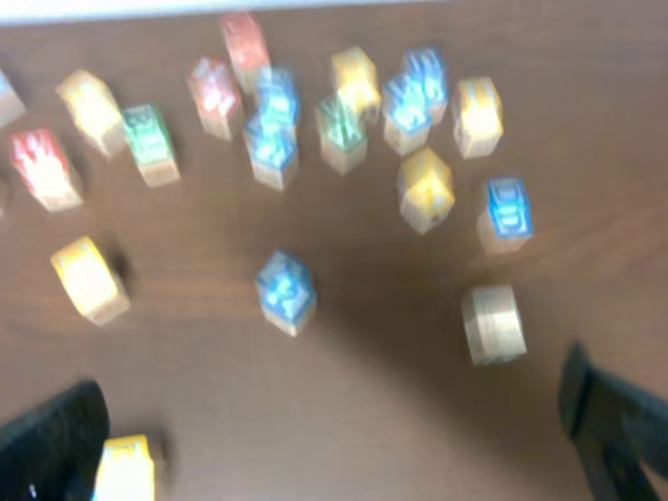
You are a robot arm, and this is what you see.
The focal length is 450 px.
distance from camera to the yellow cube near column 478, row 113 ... 40.0 cm.
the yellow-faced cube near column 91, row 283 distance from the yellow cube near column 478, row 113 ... 34.5 cm.
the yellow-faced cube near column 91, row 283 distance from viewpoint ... 32.3 cm.
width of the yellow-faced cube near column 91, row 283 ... 3.4 cm.
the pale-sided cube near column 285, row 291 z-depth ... 32.4 cm.
